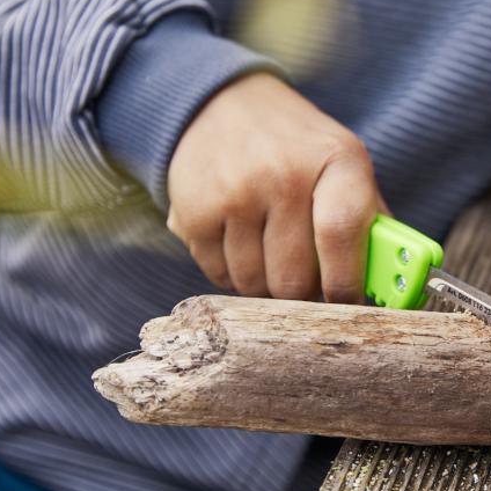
* **the sleeve cuff seen at (166, 93) or the point at (336, 42) farther away:** point at (336, 42)
* **the point at (53, 191) or the hand saw farther away:** point at (53, 191)
* **the point at (37, 86) or the point at (183, 394) farther away:** point at (37, 86)
